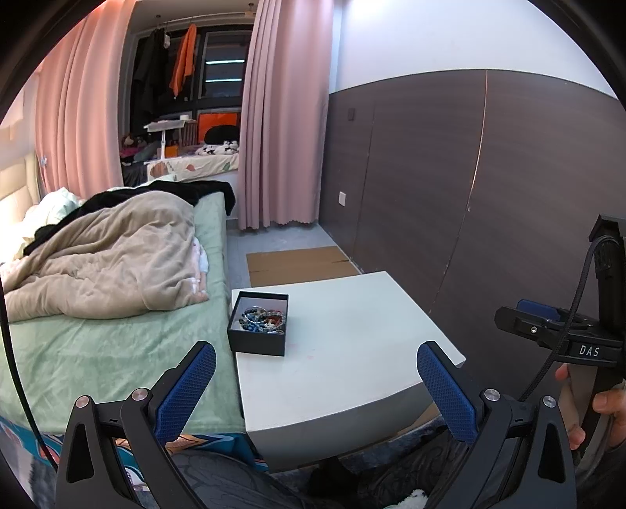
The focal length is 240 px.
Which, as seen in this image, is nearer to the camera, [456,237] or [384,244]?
[456,237]

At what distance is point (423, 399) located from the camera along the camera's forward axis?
0.45 m

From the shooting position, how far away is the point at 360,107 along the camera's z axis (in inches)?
47.98

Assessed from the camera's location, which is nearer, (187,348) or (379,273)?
(187,348)

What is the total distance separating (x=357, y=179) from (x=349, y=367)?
126.7 cm

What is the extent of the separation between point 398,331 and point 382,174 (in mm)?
952

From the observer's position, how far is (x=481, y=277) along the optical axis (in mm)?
689

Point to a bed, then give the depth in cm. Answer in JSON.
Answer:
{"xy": [117, 345], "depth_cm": 36.2}

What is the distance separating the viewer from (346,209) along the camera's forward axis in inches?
63.38

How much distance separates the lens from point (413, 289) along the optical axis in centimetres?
106.0

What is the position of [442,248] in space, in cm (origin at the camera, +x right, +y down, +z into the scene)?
(50.4, -9.5, 85.8)

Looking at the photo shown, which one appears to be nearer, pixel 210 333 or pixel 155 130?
pixel 210 333

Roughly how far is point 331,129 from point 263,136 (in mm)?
524

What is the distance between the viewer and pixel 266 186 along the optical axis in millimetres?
1722

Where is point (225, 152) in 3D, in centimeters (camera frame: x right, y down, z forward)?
(-69.4, -92.9, 161.2)

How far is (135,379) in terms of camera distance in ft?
1.04

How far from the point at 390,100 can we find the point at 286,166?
96.5cm

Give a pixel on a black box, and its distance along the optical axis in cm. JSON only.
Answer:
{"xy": [256, 345], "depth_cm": 40.4}

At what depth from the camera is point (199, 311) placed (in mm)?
500

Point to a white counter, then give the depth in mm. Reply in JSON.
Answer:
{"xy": [352, 352], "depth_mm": 439}
